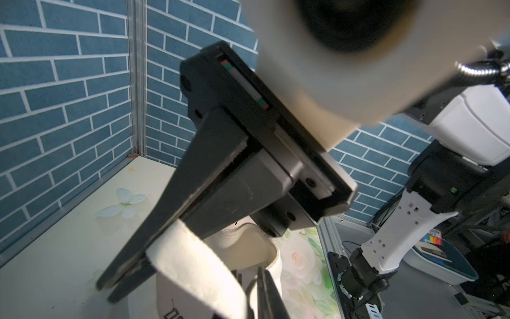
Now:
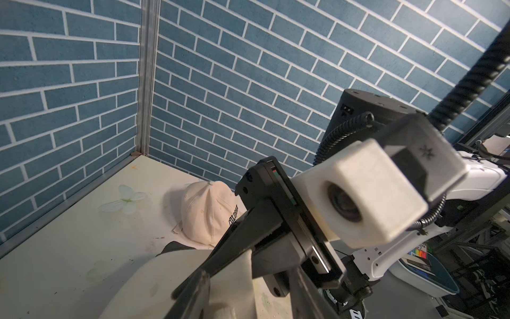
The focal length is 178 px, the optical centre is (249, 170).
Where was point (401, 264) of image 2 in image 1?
[416, 252]
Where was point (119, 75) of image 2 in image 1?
[108, 71]
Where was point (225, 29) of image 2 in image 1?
[217, 14]
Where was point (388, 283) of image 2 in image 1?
[404, 274]
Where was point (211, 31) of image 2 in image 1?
[203, 18]
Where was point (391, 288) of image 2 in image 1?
[408, 279]
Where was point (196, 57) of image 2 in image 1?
[189, 47]
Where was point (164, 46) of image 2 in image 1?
[154, 38]
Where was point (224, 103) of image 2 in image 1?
hidden
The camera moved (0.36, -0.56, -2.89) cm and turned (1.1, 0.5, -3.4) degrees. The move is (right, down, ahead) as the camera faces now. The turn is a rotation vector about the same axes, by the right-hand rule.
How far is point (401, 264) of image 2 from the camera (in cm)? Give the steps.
In image 1: (416, 252)
Lens distortion: small, but non-square pixels can throw off triangulation
Depth ~ 64.4 cm
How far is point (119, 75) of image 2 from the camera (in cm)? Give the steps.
In image 1: (108, 71)
Lens distortion: small, but non-square pixels can throw off triangulation
Depth ~ 49.4 cm
